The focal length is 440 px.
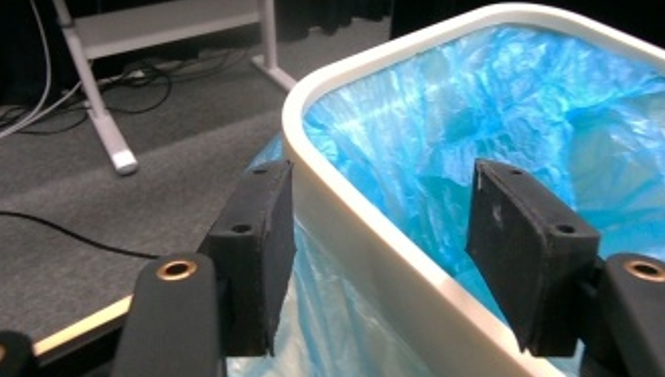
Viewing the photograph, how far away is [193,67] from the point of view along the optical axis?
6.642ft

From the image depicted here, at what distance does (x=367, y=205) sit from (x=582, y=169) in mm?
120

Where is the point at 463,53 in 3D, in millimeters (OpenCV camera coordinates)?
(65, -67, 215)

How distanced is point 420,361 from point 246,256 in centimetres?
7.3

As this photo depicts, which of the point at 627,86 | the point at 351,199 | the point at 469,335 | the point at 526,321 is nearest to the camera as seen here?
the point at 526,321

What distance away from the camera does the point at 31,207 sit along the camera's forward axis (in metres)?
1.36

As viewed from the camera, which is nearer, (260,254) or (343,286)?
(260,254)

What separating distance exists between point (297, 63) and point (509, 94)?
6.548 feet

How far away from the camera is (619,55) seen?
0.655 feet

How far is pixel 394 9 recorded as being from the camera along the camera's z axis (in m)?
1.42

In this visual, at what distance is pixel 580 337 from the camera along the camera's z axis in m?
0.07

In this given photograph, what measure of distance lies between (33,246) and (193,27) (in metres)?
0.98

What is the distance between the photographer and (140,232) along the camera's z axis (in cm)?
130.3

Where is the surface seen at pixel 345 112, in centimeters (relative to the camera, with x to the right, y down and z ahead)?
(0.5, -3.1, 18.0)

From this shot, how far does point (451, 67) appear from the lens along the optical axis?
0.695ft

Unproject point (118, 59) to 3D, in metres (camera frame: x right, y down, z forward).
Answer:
(-0.936, -0.565, 1.913)

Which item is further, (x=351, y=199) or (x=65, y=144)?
(x=65, y=144)

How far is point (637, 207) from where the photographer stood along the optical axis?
0.541 ft

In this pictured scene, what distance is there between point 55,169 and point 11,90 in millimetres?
484

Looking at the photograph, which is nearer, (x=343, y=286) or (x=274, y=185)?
(x=274, y=185)

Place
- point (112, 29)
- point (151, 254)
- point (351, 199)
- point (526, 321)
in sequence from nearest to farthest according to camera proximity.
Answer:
point (526, 321) < point (351, 199) < point (151, 254) < point (112, 29)

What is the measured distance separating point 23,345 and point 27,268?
139.4 centimetres

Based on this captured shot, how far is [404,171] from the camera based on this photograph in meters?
0.20
